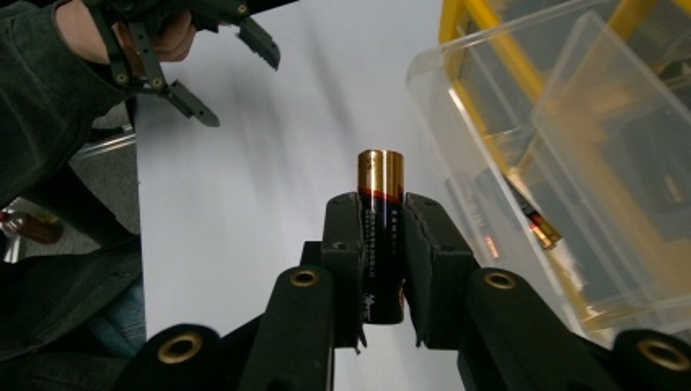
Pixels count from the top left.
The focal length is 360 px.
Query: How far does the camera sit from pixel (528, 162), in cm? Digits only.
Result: 25.7
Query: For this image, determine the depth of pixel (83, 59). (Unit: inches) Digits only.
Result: 11.8
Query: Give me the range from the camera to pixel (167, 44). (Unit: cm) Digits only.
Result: 29.9
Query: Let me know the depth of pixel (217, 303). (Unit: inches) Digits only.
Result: 12.2
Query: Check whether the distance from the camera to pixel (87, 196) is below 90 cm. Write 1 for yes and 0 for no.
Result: 1
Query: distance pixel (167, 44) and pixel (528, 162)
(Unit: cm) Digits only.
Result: 30.6
